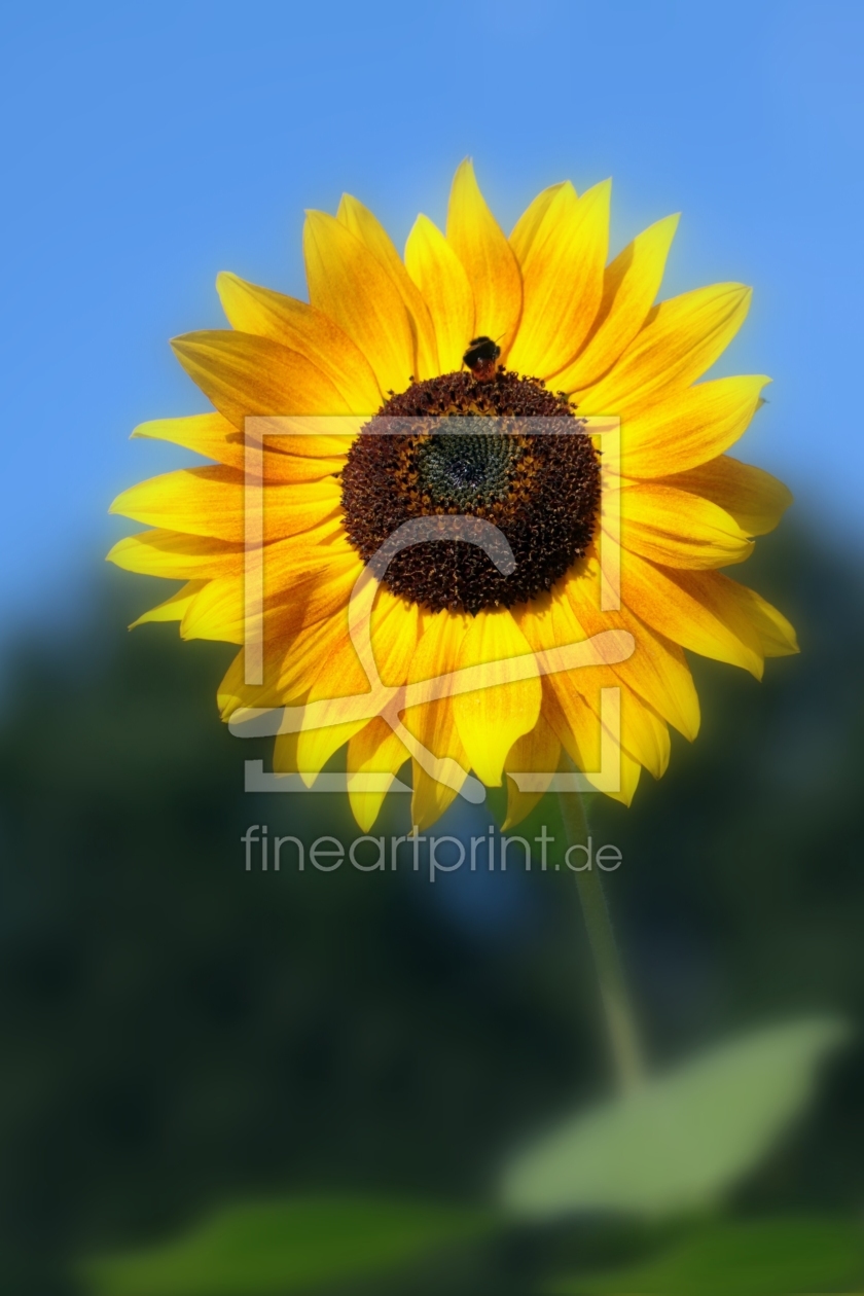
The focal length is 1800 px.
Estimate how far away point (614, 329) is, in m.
0.461
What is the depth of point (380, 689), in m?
0.456
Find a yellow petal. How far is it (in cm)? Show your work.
Pixel: (225, 503)
Edge pixels: (114, 500), (339, 506)
Size in pixels = sqrt((339 - 114)^2 + (506 - 500)^2) = 225 px
Actual size ≈ 5.7 cm
Depth = focal length * actual size / size in pixels = 1800 * 5.7 / 225 = 45.6 cm
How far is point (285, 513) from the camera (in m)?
0.469
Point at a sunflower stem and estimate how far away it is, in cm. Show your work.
Pixel: (605, 951)
Edge pixels: (572, 767), (634, 1089)
Size in pixels = sqrt((634 - 572)^2 + (1089 - 767)^2) = 328 px
Actual size ≈ 7.8 cm
Depth = focal length * actual size / size in pixels = 1800 * 7.8 / 328 = 42.8 cm
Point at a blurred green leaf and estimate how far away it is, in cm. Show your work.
Pixel: (677, 1130)
Edge pixels: (510, 1208), (844, 1035)
Size in pixels = sqrt((844 - 510)^2 + (1208 - 1035)^2) = 376 px
Actual size ≈ 9.3 cm
Depth = focal length * actual size / size in pixels = 1800 * 9.3 / 376 = 44.5 cm
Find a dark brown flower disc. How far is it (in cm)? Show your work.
Pixel: (474, 479)
Edge pixels: (343, 493), (599, 482)
Size in pixels = sqrt((599 - 343)^2 + (493 - 482)^2) = 256 px
Actual size ≈ 6.4 cm
Depth = focal length * actual size / size in pixels = 1800 * 6.4 / 256 = 45.0 cm
